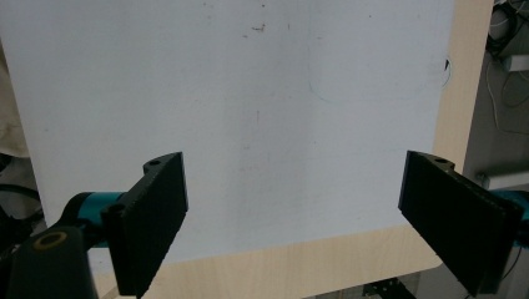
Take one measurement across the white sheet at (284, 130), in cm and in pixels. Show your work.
True size ~ 49.6 cm
Endpoints: (26, 130), (434, 130)
Size in pixels = 434 - 26 = 408 px
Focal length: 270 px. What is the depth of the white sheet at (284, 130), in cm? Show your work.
Depth = focal length * true size / size in pixels = 270 * 49.6 / 408 = 32.8 cm
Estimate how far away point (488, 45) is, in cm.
120.5
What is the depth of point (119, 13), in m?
0.259
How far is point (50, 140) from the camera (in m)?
0.271
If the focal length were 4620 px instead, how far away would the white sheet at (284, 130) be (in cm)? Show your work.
Depth = focal length * true size / size in pixels = 4620 * 49.6 / 408 = 561.6 cm
